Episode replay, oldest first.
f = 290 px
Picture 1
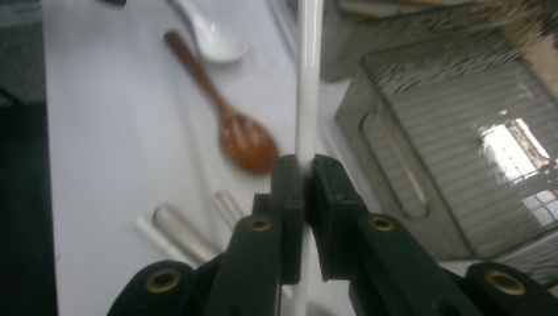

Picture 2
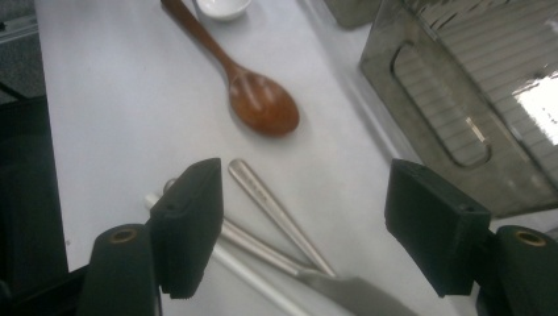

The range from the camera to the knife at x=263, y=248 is 18.3 cm.
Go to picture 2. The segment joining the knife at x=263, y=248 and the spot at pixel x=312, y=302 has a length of 4.5 cm.
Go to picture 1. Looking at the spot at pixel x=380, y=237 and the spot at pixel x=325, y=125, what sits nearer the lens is the spot at pixel x=380, y=237.
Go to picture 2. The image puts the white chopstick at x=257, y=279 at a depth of 18.0 cm.
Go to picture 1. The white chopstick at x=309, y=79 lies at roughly 8.4 cm from the camera.
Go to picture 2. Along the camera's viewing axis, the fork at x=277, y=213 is 19.3 cm out.
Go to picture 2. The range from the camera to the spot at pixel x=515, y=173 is 13.8 cm.
